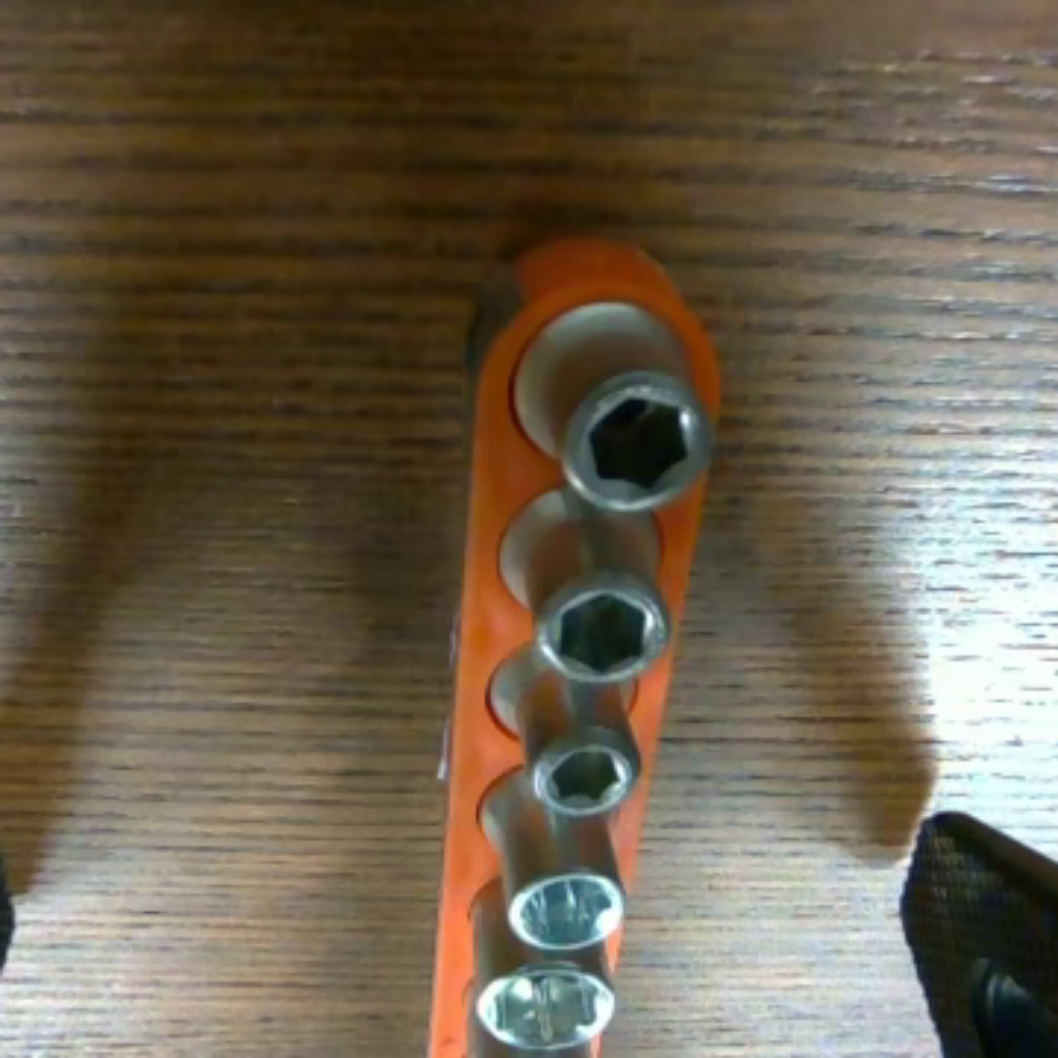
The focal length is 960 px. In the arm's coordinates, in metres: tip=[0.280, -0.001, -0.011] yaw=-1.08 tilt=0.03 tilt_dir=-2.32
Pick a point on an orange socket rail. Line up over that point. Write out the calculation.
Orange socket rail: at (568, 274)
Going straight down, the gripper lands at: (456, 868)
Error right in the image ≈ 0.007 m
Error up in the image ≈ 0.060 m
Image right, in the arm's axes = (cos(yaw), sin(yaw)) = (cos(-1.08), sin(-1.08)) = (0.471, -0.882)
Image up, in the arm's axes = (-sin(yaw), cos(yaw)) = (0.882, 0.471)
Move = error right × image right + error up × image up = 0.007 × (0.471, -0.882) + 0.060 × (0.882, 0.471) = (0.056, 0.022) m
Goal = tip + move = (0.280, -0.001) + (0.056, 0.022) = (0.336, 0.021) m
Length of the move = √(0.056² + 0.022²) = 0.060 m
Lined up to begin with (within 0.02 m)? 0.060 ≥ 0.02, so no
